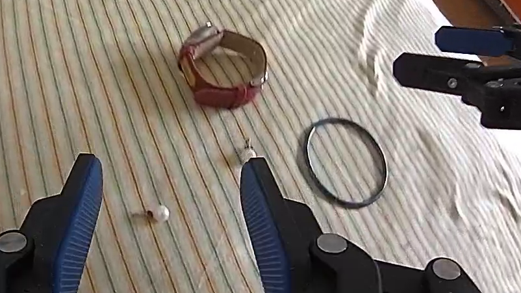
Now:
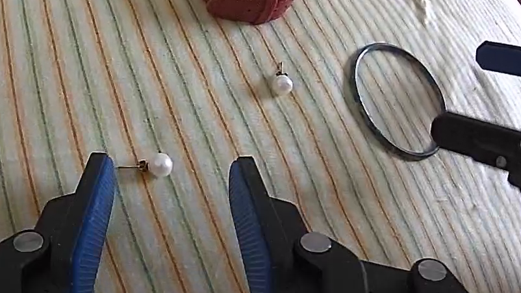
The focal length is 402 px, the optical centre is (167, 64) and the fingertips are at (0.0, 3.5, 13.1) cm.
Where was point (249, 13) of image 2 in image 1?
[226, 101]
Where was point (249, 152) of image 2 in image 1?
[223, 206]
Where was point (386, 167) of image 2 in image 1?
[330, 216]
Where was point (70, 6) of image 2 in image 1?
[94, 98]
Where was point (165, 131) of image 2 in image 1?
[163, 190]
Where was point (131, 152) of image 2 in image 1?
[140, 205]
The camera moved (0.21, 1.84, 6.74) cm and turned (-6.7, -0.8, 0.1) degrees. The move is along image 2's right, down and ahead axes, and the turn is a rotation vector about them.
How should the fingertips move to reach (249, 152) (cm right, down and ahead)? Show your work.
Same point in image 1: (223, 206)
Lens distortion: small
With the camera's turn undone = (223, 206) rotated by (6.7, 0.8, -0.1) degrees = (227, 155)
Disparity in x = 227 - 249 = -22 px
Pixels from centre = 227 - 167 = 60 px
Depth = (focal length * move right - pixels from centre * move ahead) / disparity = (402 * 0.21 - 60 * 6.74) / (-22) = (84.42 - 404.4) / (-22) = -319.98 / (-22) = 14.5 cm
Right of the camera ≈ 3.1 cm
Down from the camera ≈ 3.3 cm
From the fingertips = (right, down, depth) - fingertips = (3.1, 3.3, 14.5) - (0.0, 3.5, 13.1) = (3.1, -0.2, 1.4) cm
Between the fingers? maybe
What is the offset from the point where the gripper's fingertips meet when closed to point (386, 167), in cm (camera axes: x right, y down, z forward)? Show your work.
Same point in image 1: (330, 216)
Lens distortion: too large to triangulate
Depth ≈ 16.0 cm
Right of the camera ≈ 10.0 cm
Down from the camera ≈ 4.7 cm
From the fingertips = (right, down, depth) - fingertips = (10.0, 4.7, 16.0) - (0.0, 3.5, 13.1) = (10.0, 1.2, 2.9) cm
Between the fingers? no
